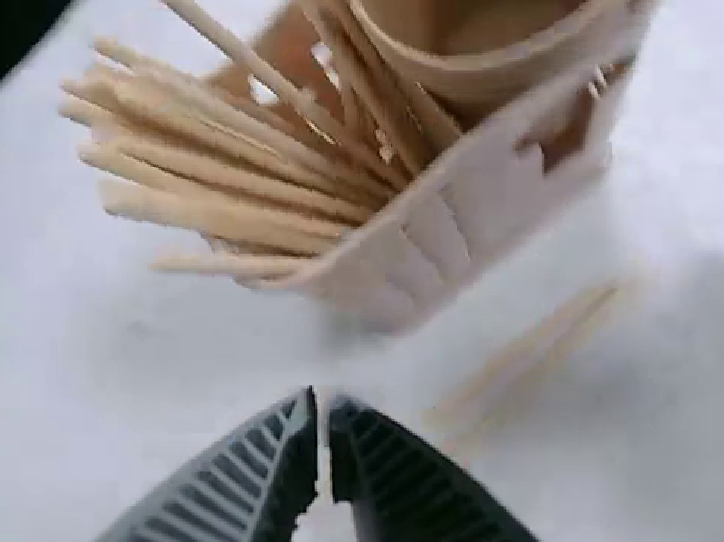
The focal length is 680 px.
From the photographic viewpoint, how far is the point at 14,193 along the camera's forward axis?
426 mm

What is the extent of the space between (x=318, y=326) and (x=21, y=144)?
0.768 feet

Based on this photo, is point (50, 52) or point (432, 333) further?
point (50, 52)

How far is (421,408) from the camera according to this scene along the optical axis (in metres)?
0.327

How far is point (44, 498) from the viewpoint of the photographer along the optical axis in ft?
1.242

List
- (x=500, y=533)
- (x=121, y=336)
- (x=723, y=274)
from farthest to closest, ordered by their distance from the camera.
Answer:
(x=121, y=336) > (x=723, y=274) > (x=500, y=533)

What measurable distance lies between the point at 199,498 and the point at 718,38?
331 millimetres

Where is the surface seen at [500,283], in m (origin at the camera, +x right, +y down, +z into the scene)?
(0.067, 0.006, 0.330)

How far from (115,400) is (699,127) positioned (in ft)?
1.074

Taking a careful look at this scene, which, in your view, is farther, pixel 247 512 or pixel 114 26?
pixel 114 26

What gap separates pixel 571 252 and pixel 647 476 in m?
0.105

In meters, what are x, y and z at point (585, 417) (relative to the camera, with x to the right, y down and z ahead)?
(0.100, 0.066, 0.305)

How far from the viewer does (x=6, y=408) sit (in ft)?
1.301

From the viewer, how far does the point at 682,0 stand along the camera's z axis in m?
0.336

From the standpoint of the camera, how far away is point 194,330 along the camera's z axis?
1.209 ft

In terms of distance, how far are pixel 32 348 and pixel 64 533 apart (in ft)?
0.347

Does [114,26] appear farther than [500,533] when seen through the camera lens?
Yes

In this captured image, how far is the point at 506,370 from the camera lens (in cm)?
32.1

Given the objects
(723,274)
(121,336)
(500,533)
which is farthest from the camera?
(121,336)

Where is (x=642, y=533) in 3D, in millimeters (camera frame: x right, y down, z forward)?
(119, 111, 288)

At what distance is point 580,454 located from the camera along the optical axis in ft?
0.989

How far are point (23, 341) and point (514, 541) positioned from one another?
0.379 metres

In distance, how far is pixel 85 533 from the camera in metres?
0.375
